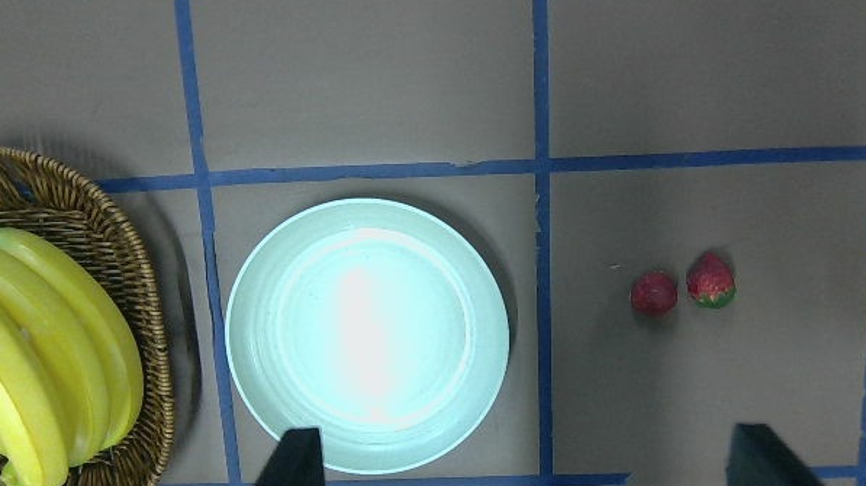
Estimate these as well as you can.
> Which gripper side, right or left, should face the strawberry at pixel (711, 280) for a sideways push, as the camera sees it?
right
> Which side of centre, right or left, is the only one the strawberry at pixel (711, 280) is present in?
right
